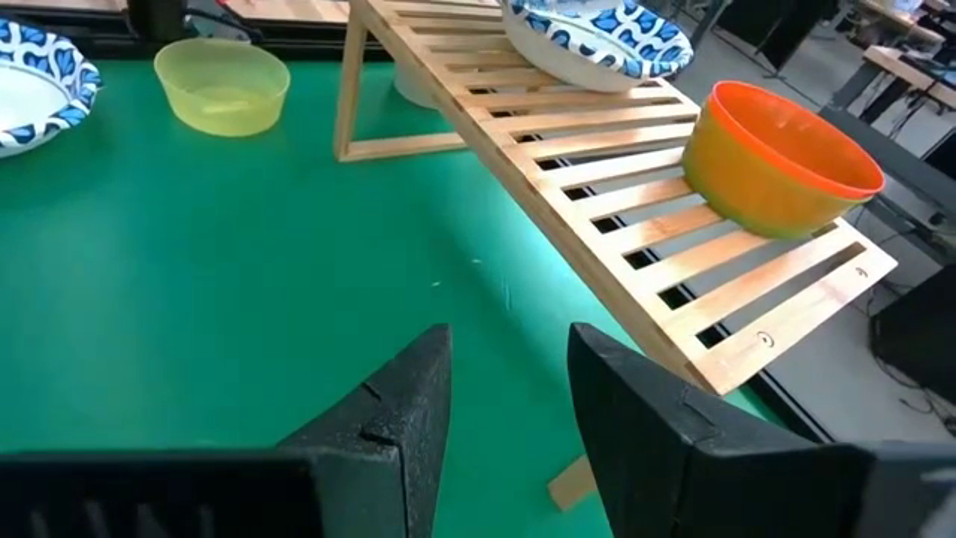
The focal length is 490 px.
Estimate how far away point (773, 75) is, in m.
3.791
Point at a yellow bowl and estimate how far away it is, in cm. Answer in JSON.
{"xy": [224, 79], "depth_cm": 51.7}
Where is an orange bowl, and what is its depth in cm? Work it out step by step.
Location: (781, 172)
Edge pixels: (696, 124), (848, 208)
Size in the image = sqrt((848 - 696)^2 + (208 - 124)^2) = 174 px
Actual size: about 10.1 cm
Distance from the camera = focal length * actual size / size in the image = 490 * 10.1 / 174 = 28.4 cm
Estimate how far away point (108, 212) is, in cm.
38.5
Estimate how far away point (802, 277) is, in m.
0.325
